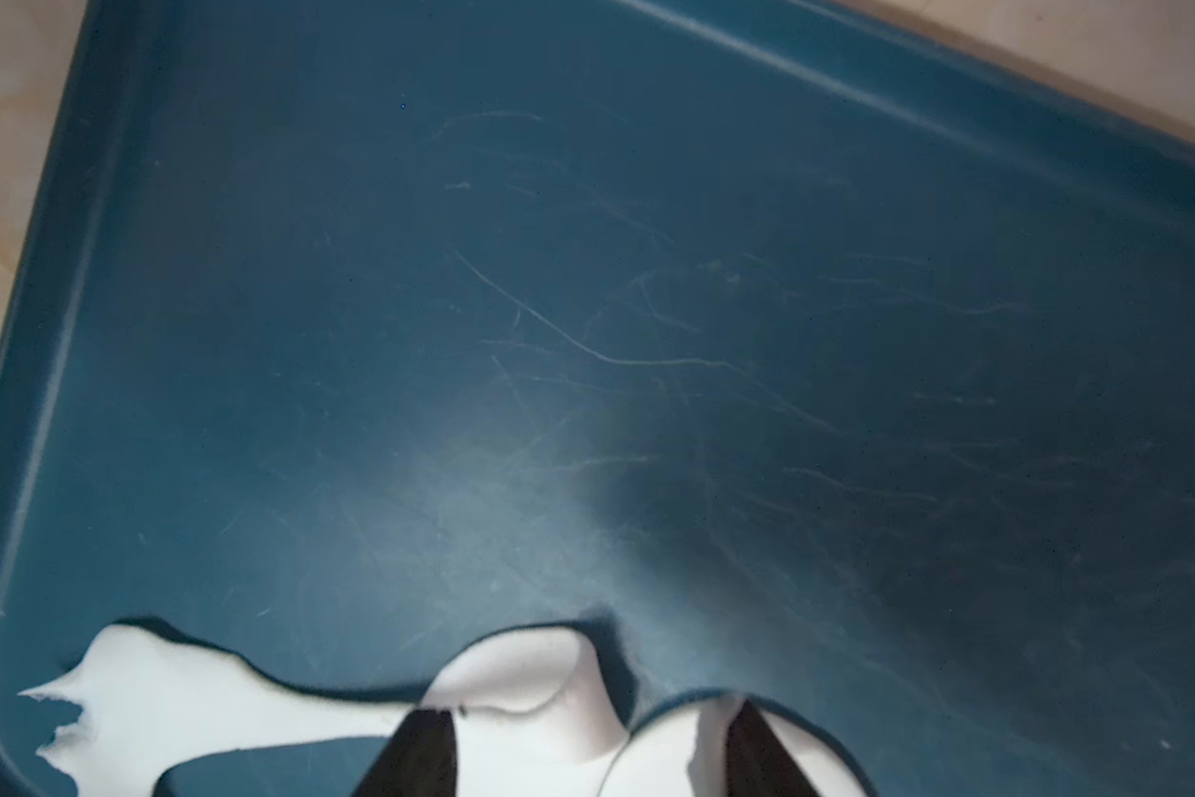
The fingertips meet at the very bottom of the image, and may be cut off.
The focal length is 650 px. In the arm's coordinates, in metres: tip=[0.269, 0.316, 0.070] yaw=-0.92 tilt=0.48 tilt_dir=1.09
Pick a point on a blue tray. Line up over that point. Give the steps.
Blue tray: at (562, 284)
Going straight down, the gripper lands at: (625, 622)
Gap right in the image ≈ -0.014 m
Gap up in the image ≈ 0.070 m
Image right, in the arm's axes = (cos(yaw), sin(yaw)) = (cos(-0.92), sin(-0.92)) = (0.606, -0.796)
Image up, in the arm's axes = (-sin(yaw), cos(yaw)) = (0.796, 0.606)
Move = gap right × image right + gap up × image up = -0.014 × (0.606, -0.796) + 0.070 × (0.796, 0.606) = (0.047, 0.054) m
Goal = tip + move = (0.269, 0.316) + (0.047, 0.054) = (0.316, 0.370) m
Length of the move = √(0.047² + 0.054²) = 0.072 m
Lined up already (within 0.02 m)? 0.072 ≥ 0.02, so no
